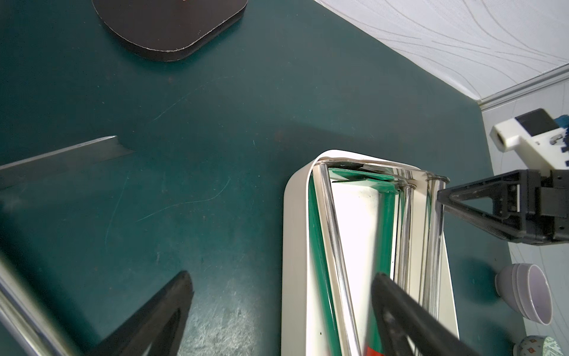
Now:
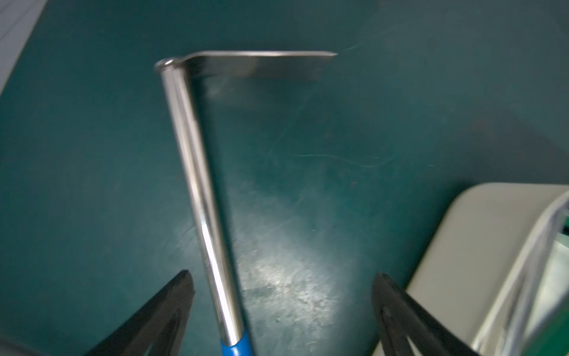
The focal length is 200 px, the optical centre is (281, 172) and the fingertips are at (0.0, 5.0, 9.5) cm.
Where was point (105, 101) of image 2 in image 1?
out of view
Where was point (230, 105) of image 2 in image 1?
[39, 207]
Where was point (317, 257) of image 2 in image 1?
[198, 298]
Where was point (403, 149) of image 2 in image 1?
[233, 173]
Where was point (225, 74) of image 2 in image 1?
[22, 181]
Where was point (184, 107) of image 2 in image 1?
out of view
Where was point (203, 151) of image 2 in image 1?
[9, 267]
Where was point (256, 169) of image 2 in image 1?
[97, 252]
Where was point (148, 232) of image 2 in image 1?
out of view
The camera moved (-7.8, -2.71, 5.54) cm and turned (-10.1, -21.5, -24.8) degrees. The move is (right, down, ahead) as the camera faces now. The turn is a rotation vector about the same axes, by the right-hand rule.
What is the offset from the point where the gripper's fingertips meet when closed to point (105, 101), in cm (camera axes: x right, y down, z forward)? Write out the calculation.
Same point in image 1: out of view, so can't triangulate
Depth by eye ≈ 18.1 cm
Right of the camera ≈ -16.0 cm
Down from the camera ≈ -6.1 cm
From the fingertips = (right, down, depth) - fingertips = (-16.0, -6.1, 18.1) - (0.0, 5.0, 9.5) = (-16.0, -11.1, 8.6) cm
Between the fingers? no
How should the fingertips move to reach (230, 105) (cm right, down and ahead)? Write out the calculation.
Same point in image 1: (39, 207)
Lens distortion: small
Corrected for the turn = (39, 207) rotated by (10.1, 21.5, 24.8) degrees = (178, 103)
Shift in x = 178 - 230 = -52 px
Pixels from centre = 178 - 281 = -103 px
Depth = (focal length · move right - pixels from centre · move ahead) / shift = (200 · (-7.8) - (-103) · 5.54) / (-52) = (-1560 - (-570.62)) / (-52) = -989.38 / (-52) = 19.0 cm
Right of the camera ≈ -4.9 cm
Down from the camera ≈ -6.0 cm
From the fingertips = (right, down, depth) - fingertips = (-4.9, -6.0, 19.0) - (0.0, 5.0, 9.5) = (-4.9, -11.0, 9.5) cm
Between the fingers? no
